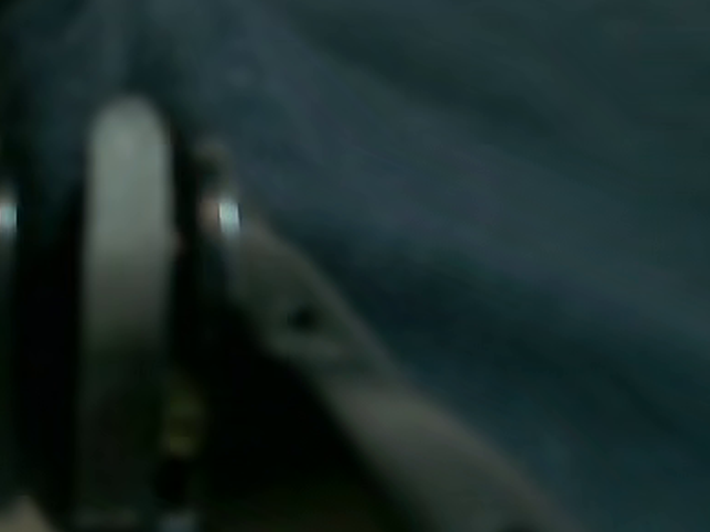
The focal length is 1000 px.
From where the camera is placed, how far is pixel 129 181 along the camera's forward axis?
10.1 cm

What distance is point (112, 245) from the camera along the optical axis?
97mm

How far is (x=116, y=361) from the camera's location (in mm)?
98

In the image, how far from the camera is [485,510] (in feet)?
0.234

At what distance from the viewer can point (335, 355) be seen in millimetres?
85
